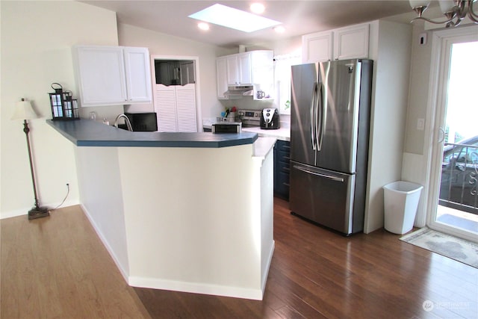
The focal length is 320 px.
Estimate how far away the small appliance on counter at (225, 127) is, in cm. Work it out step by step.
Endpoints: (211, 128), (241, 127)
Physical size ~ 22.1 cm
Size in pixels = sqrt((241 - 211)**2 + (128 - 127)**2) = 30 px
Distance = focal length * physical size / size in pixels = 320 * 22.1 / 30 = 235.7 cm
